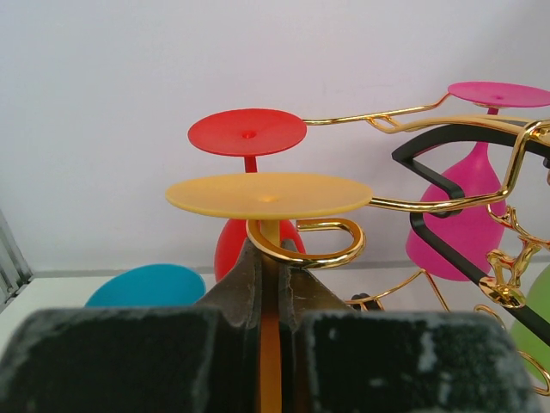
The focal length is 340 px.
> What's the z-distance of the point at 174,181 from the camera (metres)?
approx. 0.476 m
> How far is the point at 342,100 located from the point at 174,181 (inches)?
approx. 10.1 in
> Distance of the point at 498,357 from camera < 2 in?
yes
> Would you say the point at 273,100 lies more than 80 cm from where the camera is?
no
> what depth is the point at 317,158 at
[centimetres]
approx. 46.3 cm
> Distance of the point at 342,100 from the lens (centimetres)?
approx. 42.6 cm
